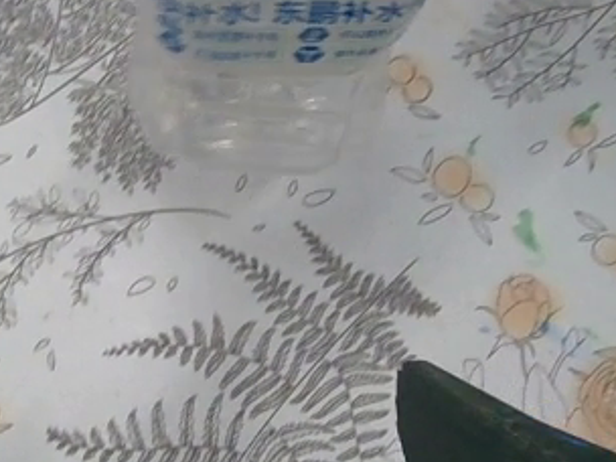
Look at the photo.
Question: What is the depth value of pixel 47,35 in millimetres? Roughly is fine.
Answer: 243 millimetres

Question: How far is pixel 236,167 from where the picture was taken in millimetres? Roughly is fine.
Answer: 244 millimetres

Question: distance from camera to pixel 323,331 in millimetres? Roughly is fine.
Answer: 237 millimetres

Question: Give me the direct distance from pixel 47,35 to pixel 323,331. Report lengths in millimetres. Roughly is fine.
Answer: 125 millimetres

Question: Pixel 432,349 is less than 500 millimetres from camera, true? Write 1 for yes and 0 for no.
Answer: 1

